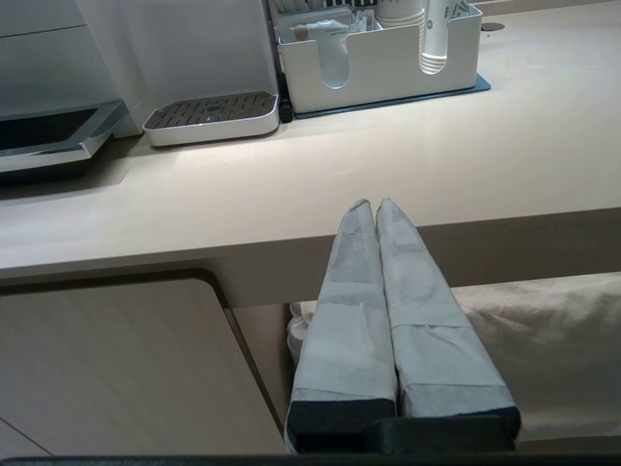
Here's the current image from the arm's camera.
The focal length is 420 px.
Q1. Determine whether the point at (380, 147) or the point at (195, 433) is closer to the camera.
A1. point at (380, 147)

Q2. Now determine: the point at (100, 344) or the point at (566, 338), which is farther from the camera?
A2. point at (566, 338)

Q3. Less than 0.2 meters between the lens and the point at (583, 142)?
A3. Nope

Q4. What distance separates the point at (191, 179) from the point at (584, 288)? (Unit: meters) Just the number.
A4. 0.641

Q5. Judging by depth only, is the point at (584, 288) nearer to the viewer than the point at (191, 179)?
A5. Nope

